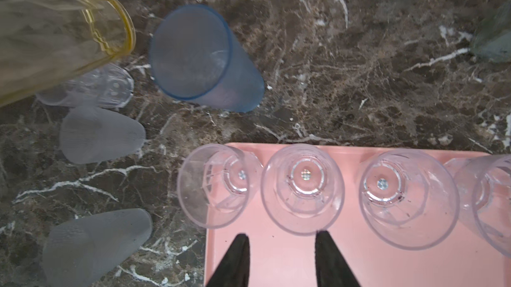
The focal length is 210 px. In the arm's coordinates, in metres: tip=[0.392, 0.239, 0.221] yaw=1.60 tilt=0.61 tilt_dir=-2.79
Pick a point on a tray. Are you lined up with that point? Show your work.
Tray: at (456, 277)
Where the gripper would land if lowered vertically: (312, 179)
Gap right in the picture ≈ 0.169 m
Gap up in the picture ≈ -0.106 m
Picture right, in the arm's axes = (cos(yaw), sin(yaw)) = (cos(1.60), sin(1.60)) = (-0.029, 1.000)
Picture up, in the arm's axes = (-sin(yaw), cos(yaw)) = (-1.000, -0.029)
Move = gap right × picture right + gap up × picture up = 0.169 × (-0.029, 1.000) + (-0.106) × (-1.000, -0.029) = (0.101, 0.172) m
New position = tip + move = (0.392, 0.239) + (0.101, 0.172) = (0.493, 0.411) m
Distance to move = √(0.101² + 0.172²) = 0.199 m
Lined up (within 0.02 m)? 0.199 ≥ 0.02, so no
